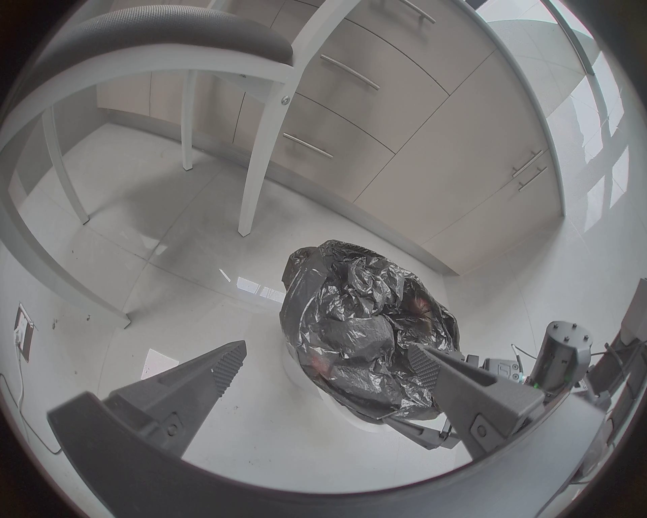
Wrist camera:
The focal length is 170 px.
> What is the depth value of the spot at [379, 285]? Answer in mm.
I'd estimate 183mm.
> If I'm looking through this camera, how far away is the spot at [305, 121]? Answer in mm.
About 395mm.
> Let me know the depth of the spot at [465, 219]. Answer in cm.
Roughly 55.8cm.
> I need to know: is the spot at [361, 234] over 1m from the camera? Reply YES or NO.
NO.
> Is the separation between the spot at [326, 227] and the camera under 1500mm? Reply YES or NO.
YES.
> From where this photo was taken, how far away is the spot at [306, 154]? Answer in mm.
It's roughly 475mm from the lens.
